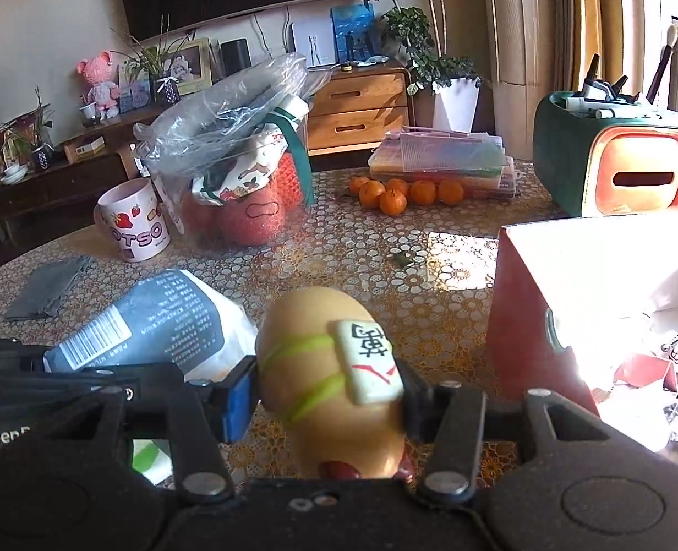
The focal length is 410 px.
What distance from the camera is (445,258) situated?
1.415 feet

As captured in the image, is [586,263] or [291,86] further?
[291,86]

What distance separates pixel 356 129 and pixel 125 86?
1.26 meters

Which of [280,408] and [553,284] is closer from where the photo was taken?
[280,408]

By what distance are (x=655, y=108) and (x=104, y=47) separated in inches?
90.64

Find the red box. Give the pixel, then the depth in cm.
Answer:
(524,325), 23.5 cm

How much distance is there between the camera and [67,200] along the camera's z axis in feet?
5.96

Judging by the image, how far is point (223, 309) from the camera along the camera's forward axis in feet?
0.63

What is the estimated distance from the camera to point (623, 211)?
0.38 meters

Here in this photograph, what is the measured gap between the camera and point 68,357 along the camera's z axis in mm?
135

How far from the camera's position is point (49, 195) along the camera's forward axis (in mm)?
1822

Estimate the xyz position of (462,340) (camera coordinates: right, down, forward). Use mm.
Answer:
(105, 55, 334)

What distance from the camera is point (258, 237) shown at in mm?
485

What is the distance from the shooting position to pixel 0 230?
6.426ft

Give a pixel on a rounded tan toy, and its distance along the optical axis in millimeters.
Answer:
(329,377), 104 millimeters

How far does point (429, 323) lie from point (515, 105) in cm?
152.8

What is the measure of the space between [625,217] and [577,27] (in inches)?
54.14

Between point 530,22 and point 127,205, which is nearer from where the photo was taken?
point 127,205

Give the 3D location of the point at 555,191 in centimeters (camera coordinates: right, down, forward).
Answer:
(26.0, -9.9, 43.6)
